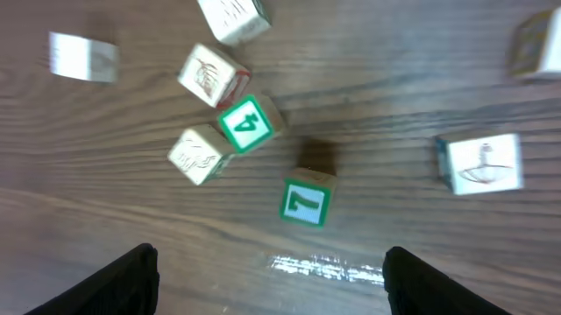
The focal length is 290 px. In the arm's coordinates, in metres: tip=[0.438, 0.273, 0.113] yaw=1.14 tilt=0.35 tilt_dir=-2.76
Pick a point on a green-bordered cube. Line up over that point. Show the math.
Green-bordered cube: at (310, 185)
Where the gripper would land: (314, 188)
Offset right in the image ≈ -0.002 m
Offset up in the image ≈ 0.002 m
Image right, in the arm's axes = (cos(yaw), sin(yaw)) = (cos(1.14), sin(1.14)) = (0.418, 0.909)
Image up, in the arm's axes = (-sin(yaw), cos(yaw)) = (-0.909, 0.418)
Move = offset right × image right + offset up × image up = -0.002 × (0.418, 0.909) + 0.002 × (-0.909, 0.418) = (-0.003, -0.001) m
New position = tip + move = (0.438, 0.273) + (-0.003, -0.001) = (0.435, 0.272) m
Length of the move = √((-0.003)² + (-0.001)²) = 0.003 m
Already lined up (within 0.02 m)? 0.003 < 0.02, so yes
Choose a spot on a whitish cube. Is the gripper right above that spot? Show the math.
Whitish cube: at (202, 154)
Where the gripper would land: (314, 188)
Offset right in the image ≈ -0.077 m
Offset up in the image ≈ 0.016 m
Image right, in the arm's axes = (cos(yaw), sin(yaw)) = (cos(1.14), sin(1.14)) = (0.418, 0.909)
Image up, in the arm's axes = (-sin(yaw), cos(yaw)) = (-0.909, 0.418)
Move = offset right × image right + offset up × image up = -0.077 × (0.418, 0.909) + 0.016 × (-0.909, 0.418) = (-0.047, -0.063) m
New position = tip + move = (0.438, 0.273) + (-0.047, -0.063) = (0.391, 0.210) m
Length of the move = √((-0.047)² + (-0.063)²) = 0.079 m
Lined up (within 0.02 m)? 0.079 ≥ 0.02, so no
